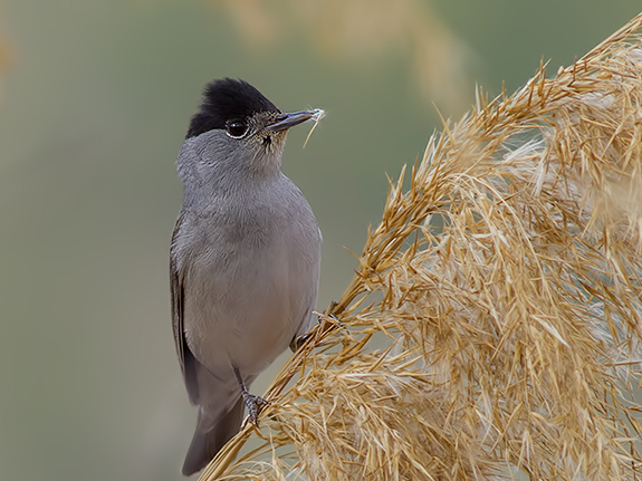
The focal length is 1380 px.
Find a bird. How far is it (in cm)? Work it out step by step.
Location: (237, 259)
Endpoints: (207, 463), (250, 85)
Span in pixels = √((250 − 207)² + (463 − 85)²) = 380 px
Physical span ≈ 12.8 cm
Distance from the camera = focal length × physical span / span in pixels = 1380 × 12.8 / 380 = 46.5 cm
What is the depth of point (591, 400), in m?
0.298
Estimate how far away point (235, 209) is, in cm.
45.8
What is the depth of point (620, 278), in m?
0.305
